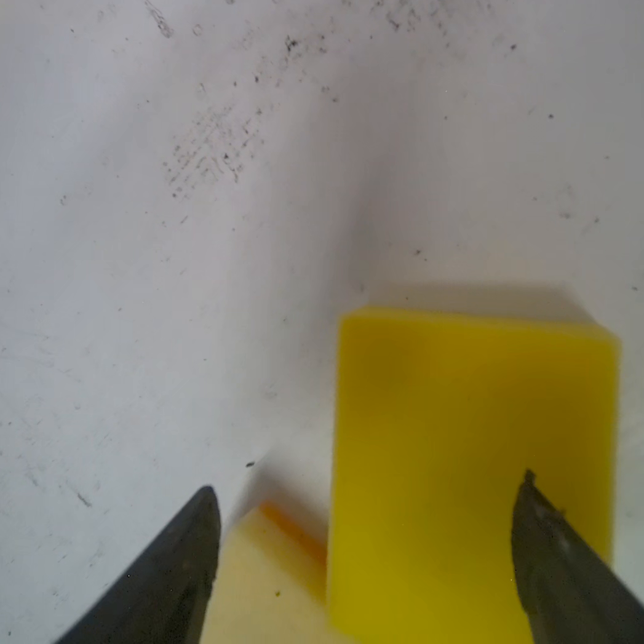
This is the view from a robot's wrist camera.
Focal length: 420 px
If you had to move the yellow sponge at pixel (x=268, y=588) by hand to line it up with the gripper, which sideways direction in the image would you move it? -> right
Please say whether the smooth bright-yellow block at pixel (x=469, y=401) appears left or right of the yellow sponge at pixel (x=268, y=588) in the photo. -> right
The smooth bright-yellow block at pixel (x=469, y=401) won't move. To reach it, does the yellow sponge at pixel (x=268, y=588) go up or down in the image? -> up
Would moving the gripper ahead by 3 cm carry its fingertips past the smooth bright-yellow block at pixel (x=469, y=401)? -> yes
